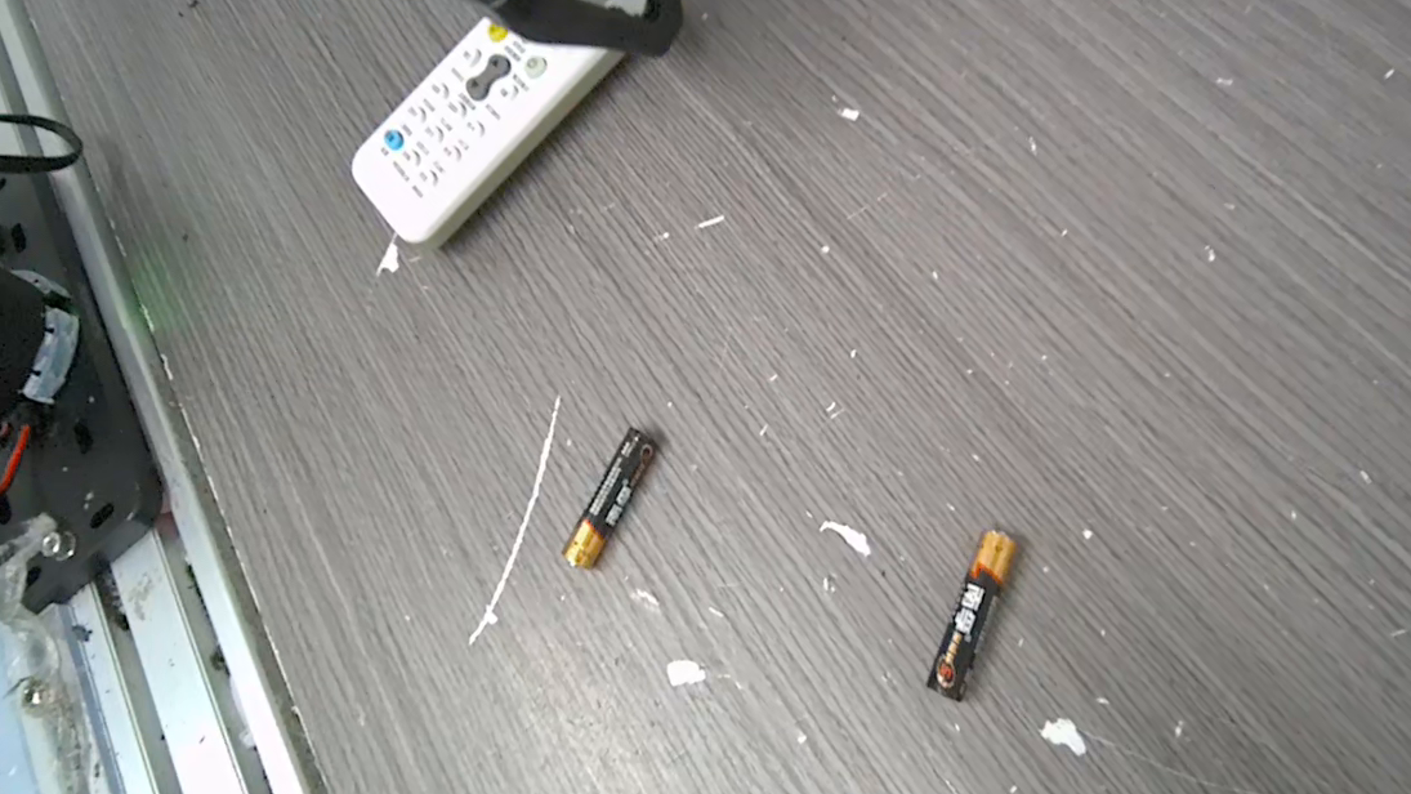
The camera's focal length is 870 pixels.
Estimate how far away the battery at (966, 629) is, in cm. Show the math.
Actual size: about 4.2 cm
Edges: (943, 692), (1002, 534)
Apparent size = sqrt((1002 - 943)^2 + (692 - 534)^2) = 169 px
Depth = focal length * actual size / apparent size = 870 * 4.2 / 169 = 21.6 cm
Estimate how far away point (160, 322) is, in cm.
35.6
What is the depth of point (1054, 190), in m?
0.266
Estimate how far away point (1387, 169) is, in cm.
24.1
